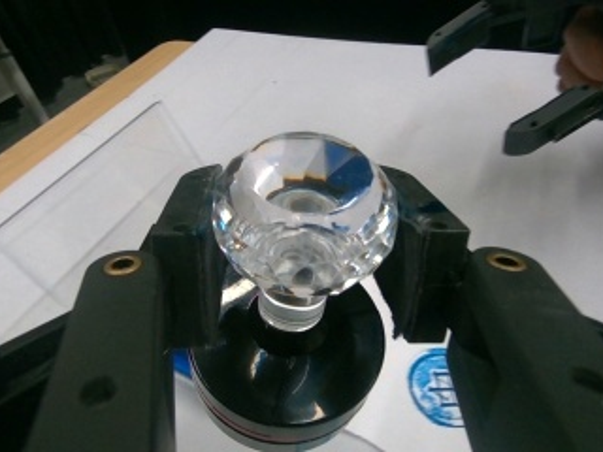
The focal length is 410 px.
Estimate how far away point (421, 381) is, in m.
0.218
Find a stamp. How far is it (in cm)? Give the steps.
Location: (430, 381)
Edge pixels: (423, 354), (441, 424)
Apparent size = sqrt((441 - 423)^2 + (424 - 354)^2) = 72 px
True size ≈ 3.6 cm
Depth = focal length * true size / apparent size = 410 * 3.6 / 72 = 20.5 cm
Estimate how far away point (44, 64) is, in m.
1.758
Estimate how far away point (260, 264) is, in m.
0.079
